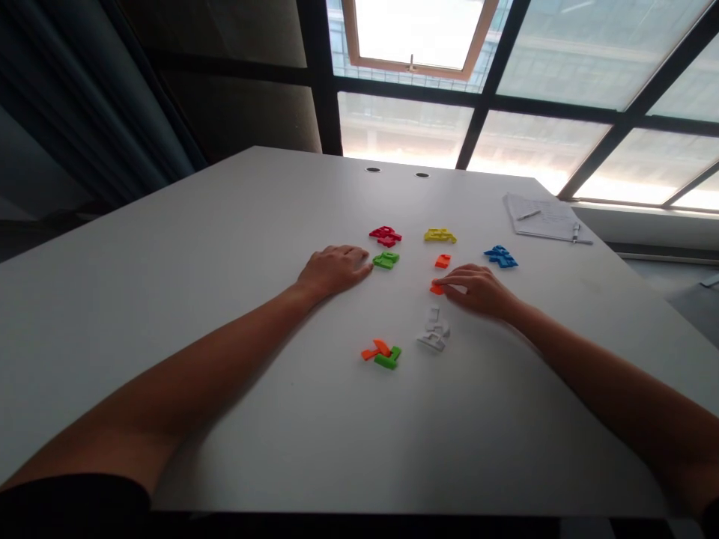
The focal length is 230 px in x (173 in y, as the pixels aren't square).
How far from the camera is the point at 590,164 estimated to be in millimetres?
1280

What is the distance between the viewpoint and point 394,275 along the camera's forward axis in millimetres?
463

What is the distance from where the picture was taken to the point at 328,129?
4.518ft

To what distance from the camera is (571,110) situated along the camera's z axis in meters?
1.06

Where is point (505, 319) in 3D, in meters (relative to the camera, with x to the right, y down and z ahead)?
(0.219, 0.100, 0.318)

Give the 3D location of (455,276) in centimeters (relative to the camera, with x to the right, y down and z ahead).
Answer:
(16.5, 1.6, 37.8)

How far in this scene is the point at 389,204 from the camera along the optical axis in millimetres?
900

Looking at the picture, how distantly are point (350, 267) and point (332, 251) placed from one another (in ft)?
0.20

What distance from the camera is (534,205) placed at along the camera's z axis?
69.1 cm

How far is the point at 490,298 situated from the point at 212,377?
1.249 feet

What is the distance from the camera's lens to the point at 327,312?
15.26 inches

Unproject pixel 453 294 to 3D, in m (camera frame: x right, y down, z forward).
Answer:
(0.164, 0.058, 0.385)

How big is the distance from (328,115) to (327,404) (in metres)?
1.66

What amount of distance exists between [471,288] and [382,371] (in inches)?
8.25

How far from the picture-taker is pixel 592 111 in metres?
1.05

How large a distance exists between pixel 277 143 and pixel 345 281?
61.47 inches

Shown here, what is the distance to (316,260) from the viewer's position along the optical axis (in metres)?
0.44
